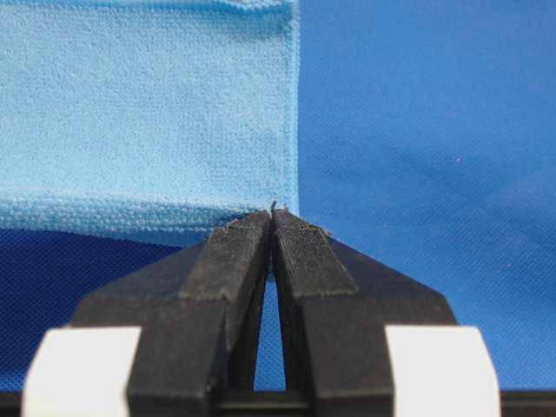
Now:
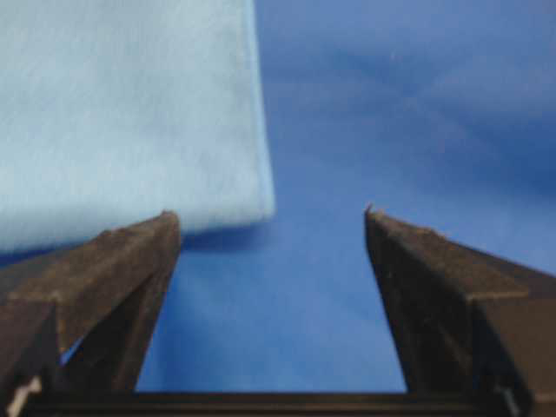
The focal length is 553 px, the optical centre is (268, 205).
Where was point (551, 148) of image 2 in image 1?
out of view
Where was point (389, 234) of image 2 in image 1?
on the gripper
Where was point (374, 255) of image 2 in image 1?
on the gripper
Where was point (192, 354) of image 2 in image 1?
out of view
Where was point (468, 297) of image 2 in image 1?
on the gripper
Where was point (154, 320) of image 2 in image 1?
on the gripper
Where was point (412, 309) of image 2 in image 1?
on the gripper
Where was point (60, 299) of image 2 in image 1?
on the gripper
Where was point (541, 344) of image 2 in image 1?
on the gripper
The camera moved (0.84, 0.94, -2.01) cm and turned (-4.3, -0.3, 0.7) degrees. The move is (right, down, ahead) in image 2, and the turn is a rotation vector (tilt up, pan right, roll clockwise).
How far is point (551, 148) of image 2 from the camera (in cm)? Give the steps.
Match in image 1: out of view, so can't triangulate
Depth by eye ~ 23.6 cm
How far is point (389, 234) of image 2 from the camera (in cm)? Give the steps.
Match in image 1: it moves with the camera, so can't triangulate
Depth by eye ~ 13.9 cm
